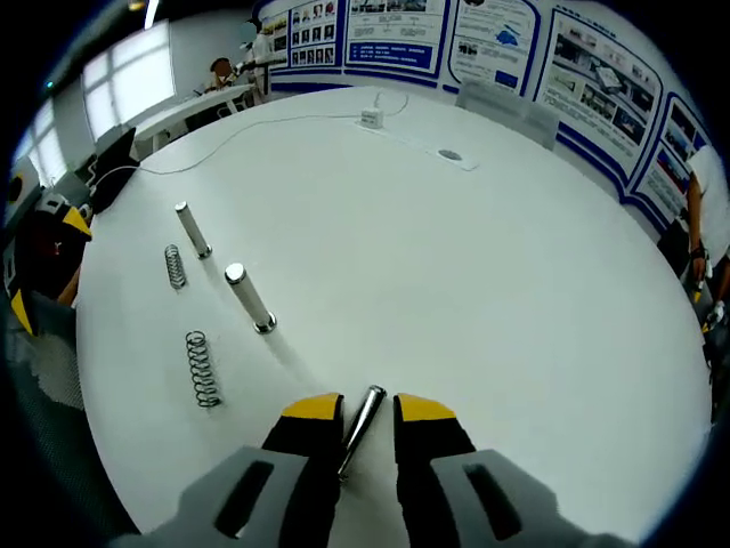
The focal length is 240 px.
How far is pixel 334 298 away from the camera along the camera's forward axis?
0.554 ft

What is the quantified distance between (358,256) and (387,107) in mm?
569

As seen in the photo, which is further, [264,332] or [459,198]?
[459,198]

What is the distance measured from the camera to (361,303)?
16.8 cm

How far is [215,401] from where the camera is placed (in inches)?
4.50

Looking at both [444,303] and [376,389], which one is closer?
[376,389]

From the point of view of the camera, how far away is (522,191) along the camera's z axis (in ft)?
1.002

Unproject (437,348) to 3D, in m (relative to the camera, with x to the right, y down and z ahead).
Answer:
(0.045, 0.044, 0.151)

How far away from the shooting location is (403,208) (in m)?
0.238

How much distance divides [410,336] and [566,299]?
17.4 centimetres

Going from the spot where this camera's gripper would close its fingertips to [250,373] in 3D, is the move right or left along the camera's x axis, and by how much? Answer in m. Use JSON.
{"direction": "left", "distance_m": 0.079}

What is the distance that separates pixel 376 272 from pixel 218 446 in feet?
0.556

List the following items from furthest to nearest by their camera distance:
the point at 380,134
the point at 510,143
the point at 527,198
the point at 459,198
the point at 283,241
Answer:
the point at 510,143, the point at 380,134, the point at 527,198, the point at 459,198, the point at 283,241

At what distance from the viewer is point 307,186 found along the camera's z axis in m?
0.254

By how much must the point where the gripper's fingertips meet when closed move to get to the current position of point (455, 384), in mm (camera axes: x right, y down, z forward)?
(51, 3, 11)

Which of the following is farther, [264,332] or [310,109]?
[310,109]

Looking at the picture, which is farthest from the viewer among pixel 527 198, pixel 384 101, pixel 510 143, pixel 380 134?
pixel 384 101

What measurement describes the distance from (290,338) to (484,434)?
0.140 meters

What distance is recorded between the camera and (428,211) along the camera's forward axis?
238mm

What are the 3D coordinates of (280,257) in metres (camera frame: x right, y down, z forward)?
(-0.074, -0.020, 0.188)

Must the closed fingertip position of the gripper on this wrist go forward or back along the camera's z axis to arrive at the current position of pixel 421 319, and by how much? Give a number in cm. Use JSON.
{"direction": "forward", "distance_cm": 3.8}

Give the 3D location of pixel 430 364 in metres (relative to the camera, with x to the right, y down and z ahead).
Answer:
(0.039, 0.053, 0.144)

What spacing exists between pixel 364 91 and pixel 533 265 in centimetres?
88.4

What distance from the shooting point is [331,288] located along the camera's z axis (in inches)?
6.85

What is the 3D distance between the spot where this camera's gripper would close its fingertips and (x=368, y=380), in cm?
1.2

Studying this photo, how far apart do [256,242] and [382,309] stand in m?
0.127

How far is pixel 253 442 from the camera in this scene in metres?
0.106
